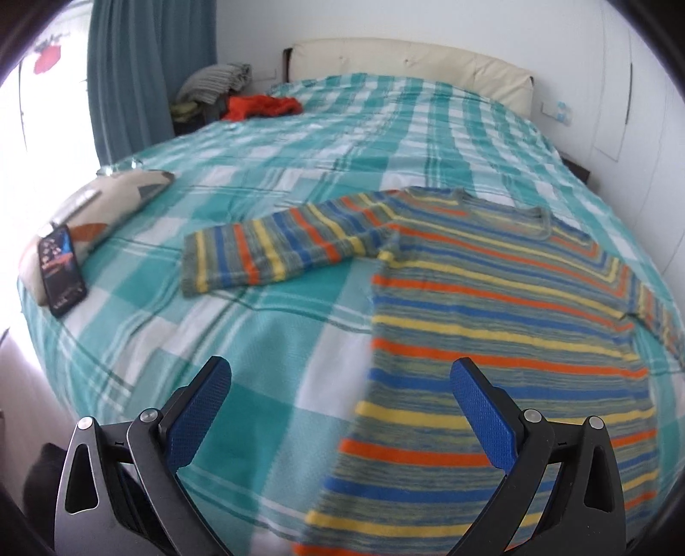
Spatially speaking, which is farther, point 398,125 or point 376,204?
point 398,125

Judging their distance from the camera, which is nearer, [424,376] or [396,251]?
[424,376]

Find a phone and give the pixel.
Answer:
[61, 269]

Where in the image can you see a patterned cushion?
[107, 200]

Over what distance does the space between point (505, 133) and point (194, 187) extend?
4.366 ft

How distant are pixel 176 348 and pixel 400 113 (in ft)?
4.314

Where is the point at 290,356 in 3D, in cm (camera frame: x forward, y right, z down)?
(19.5, -3.6, 5.5)

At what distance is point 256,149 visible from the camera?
1.908 feet

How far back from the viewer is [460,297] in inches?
9.28

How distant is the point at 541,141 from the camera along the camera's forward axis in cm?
96.7

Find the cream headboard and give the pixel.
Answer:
(407, 59)

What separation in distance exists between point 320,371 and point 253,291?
10.7 centimetres

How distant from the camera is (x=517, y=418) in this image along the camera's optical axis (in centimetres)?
5.9

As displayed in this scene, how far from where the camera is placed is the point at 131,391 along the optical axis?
0.517ft

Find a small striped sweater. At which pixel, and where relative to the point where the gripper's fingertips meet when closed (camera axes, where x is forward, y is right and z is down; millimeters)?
(492, 308), offset (93, 148, -11)

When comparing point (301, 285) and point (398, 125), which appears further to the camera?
point (398, 125)

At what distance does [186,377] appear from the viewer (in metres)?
0.175

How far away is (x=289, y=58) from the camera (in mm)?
1359

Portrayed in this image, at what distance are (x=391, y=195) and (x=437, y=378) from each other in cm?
28.1

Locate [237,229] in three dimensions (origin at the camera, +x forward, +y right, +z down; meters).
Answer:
(0.312, -0.127, -0.069)

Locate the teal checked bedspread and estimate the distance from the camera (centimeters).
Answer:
(266,342), 20.3 centimeters

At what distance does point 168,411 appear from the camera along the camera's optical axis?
6.4cm
